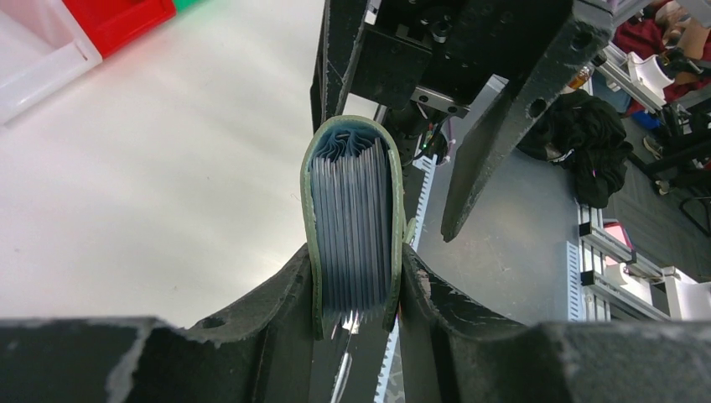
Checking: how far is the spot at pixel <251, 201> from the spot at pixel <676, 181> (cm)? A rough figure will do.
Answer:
I get 412 cm.
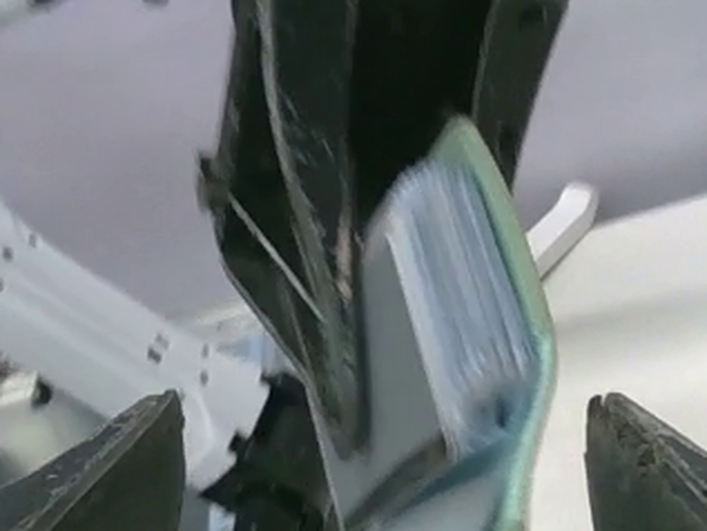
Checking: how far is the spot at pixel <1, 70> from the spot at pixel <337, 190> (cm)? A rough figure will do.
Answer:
I get 60 cm.
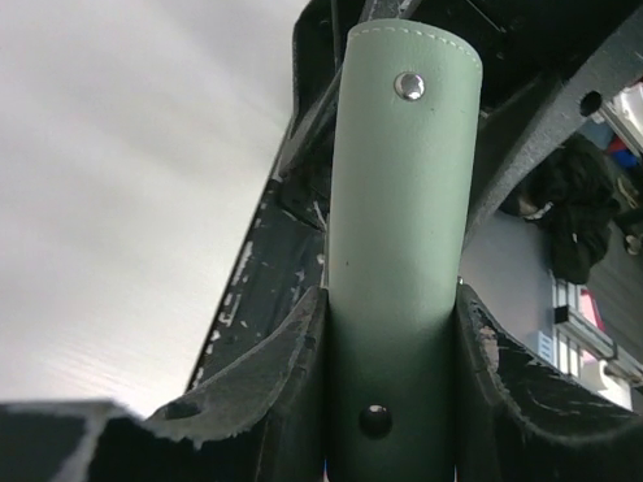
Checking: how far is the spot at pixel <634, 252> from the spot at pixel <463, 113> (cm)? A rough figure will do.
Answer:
I get 387 cm.
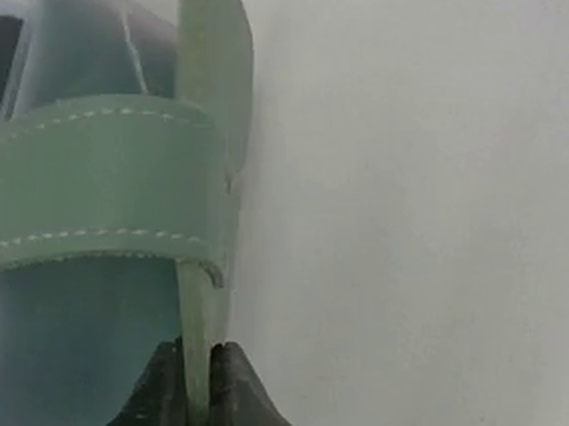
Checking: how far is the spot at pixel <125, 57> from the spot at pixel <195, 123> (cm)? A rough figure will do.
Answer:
I get 6 cm.
